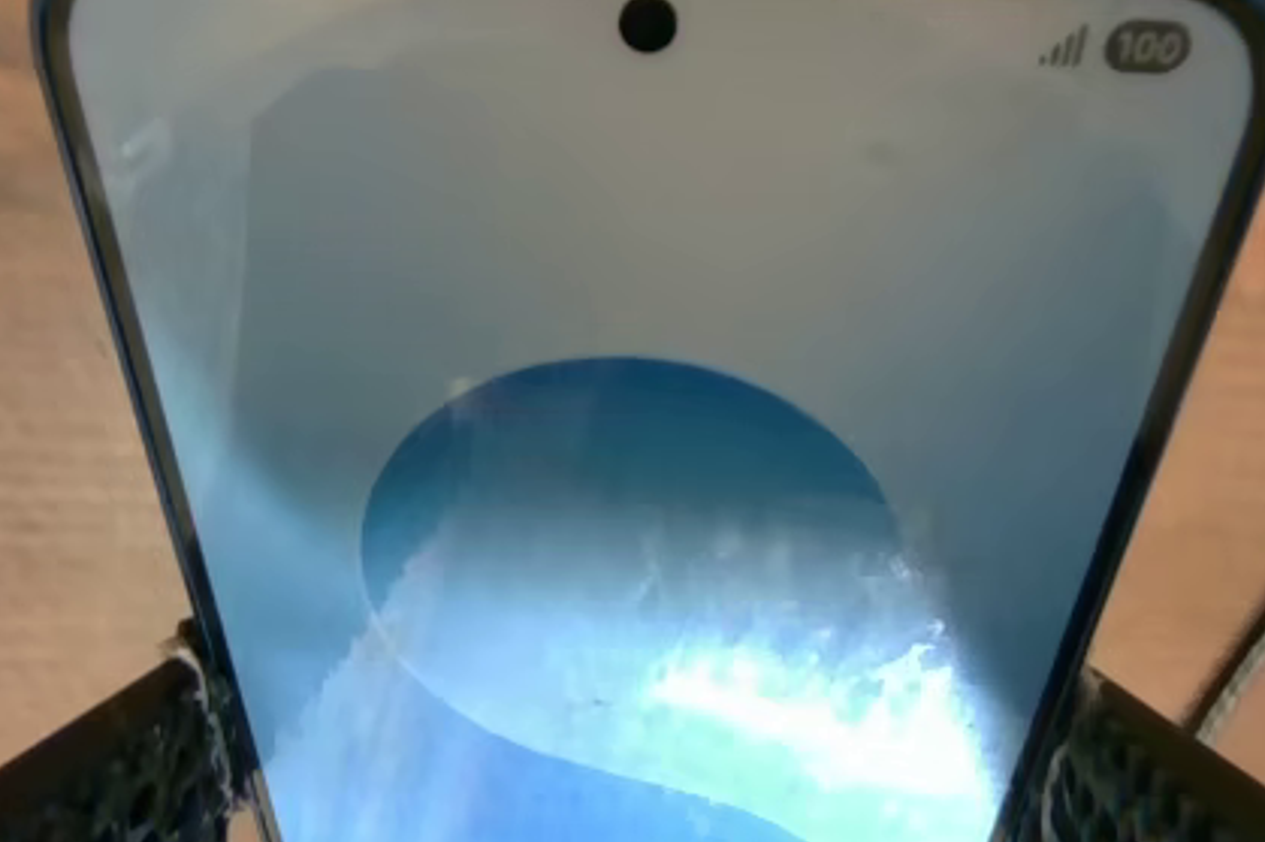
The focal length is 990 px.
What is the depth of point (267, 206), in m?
0.069
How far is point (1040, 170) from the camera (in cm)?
6.7
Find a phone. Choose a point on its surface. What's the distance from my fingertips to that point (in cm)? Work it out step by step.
Where the fingertips would meet: pixel (635, 718), depth ≈ 9.5 cm
Phone: pixel (668, 245), depth ≈ 7.0 cm
Forward = object depth - fingertip depth = 7.0 - 9.5 = -2.5 cm
Right of the fingertips ≈ 0.3 cm
Down from the fingertips ≈ -4.3 cm
Distance = sqrt(forward^2 + right^2 + down^2) = sqrt((-2.5)^2 + 0.3^2 + (-4.3)^2) = 5.0 cm
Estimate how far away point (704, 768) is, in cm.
9.4
